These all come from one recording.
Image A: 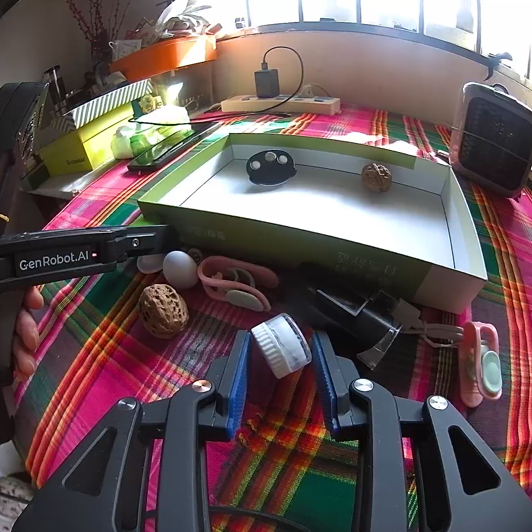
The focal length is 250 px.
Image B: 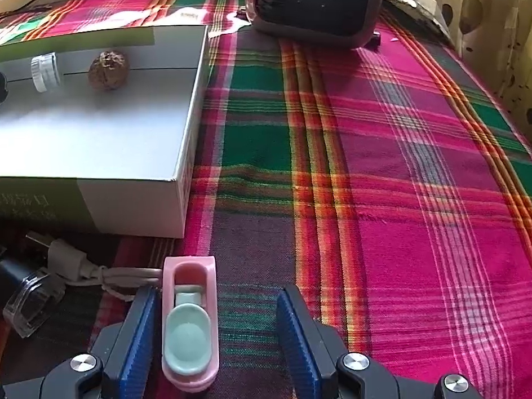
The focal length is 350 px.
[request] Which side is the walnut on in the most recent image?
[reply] left
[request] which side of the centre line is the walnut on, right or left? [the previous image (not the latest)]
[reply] right
